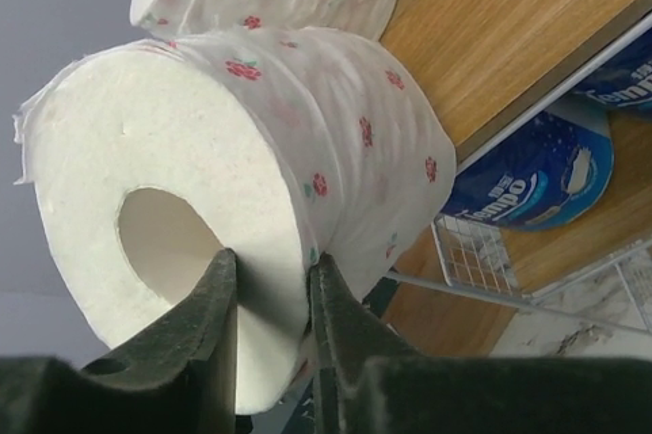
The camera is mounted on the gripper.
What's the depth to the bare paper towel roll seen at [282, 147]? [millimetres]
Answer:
130 millimeters
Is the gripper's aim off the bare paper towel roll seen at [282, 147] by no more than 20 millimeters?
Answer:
nope
